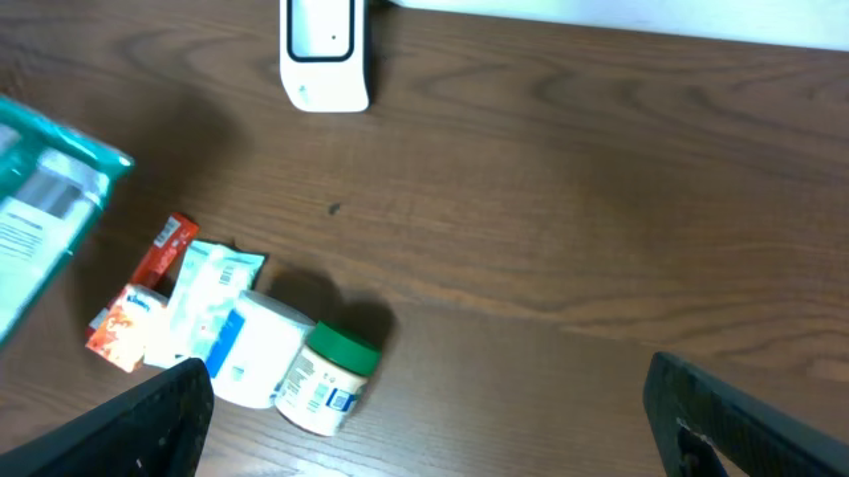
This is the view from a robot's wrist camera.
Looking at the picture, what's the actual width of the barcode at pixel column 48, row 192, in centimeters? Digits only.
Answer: 4.2
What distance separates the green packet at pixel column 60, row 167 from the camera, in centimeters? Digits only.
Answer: 36.6
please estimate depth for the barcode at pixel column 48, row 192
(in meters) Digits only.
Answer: 0.359
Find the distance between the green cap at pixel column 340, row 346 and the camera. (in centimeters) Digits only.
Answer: 37.2
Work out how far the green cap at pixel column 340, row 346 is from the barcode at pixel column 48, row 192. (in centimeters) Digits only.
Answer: 27.8
